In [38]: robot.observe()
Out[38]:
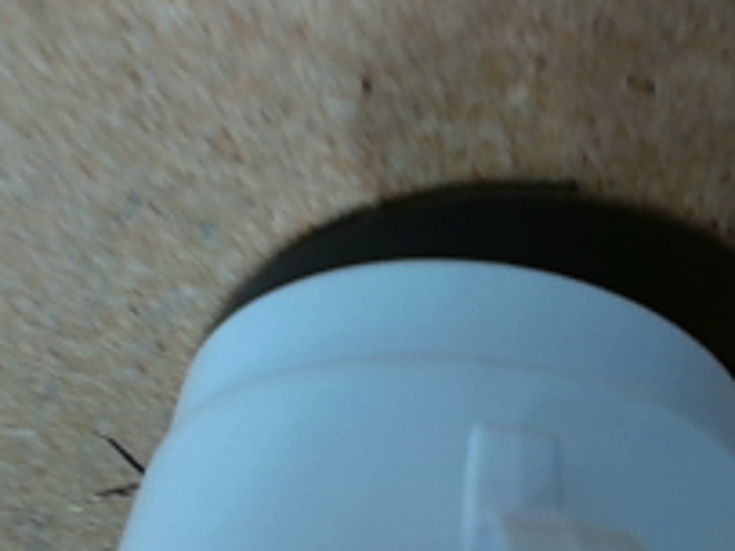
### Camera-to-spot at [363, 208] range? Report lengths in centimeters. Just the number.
18.4

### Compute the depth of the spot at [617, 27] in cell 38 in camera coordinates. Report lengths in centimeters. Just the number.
15.6

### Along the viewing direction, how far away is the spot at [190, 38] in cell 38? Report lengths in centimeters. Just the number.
16.3

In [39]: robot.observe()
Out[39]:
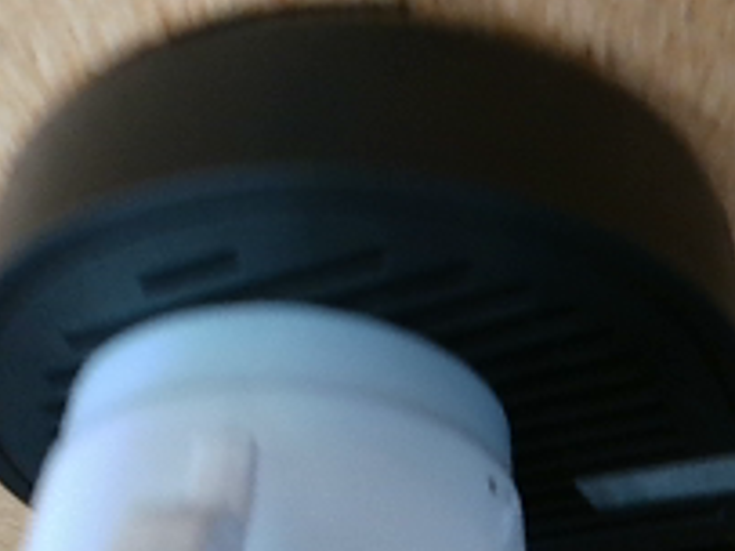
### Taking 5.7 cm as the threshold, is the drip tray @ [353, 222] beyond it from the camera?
Yep.

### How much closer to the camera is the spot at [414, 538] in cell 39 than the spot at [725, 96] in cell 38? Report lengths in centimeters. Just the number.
3.5

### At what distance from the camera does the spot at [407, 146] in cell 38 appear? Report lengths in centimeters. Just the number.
17.4

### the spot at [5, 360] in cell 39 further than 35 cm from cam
Nope.

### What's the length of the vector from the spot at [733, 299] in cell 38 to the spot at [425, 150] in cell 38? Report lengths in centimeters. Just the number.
5.3

